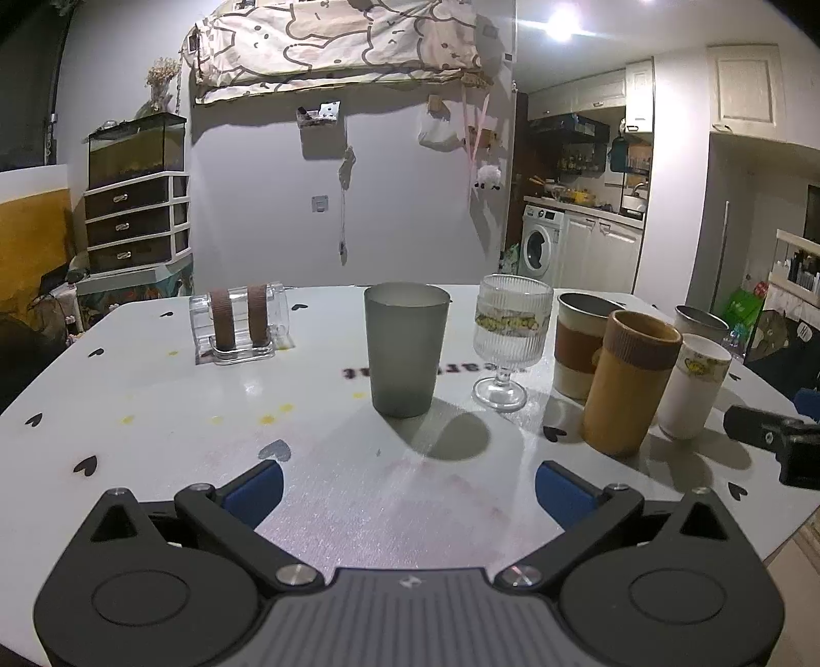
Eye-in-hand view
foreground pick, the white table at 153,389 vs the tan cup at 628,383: the tan cup
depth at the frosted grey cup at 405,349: 32.7 cm
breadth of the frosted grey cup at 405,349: 6.6 cm
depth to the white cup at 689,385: 30.3 cm
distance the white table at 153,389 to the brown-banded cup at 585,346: 48.5 cm
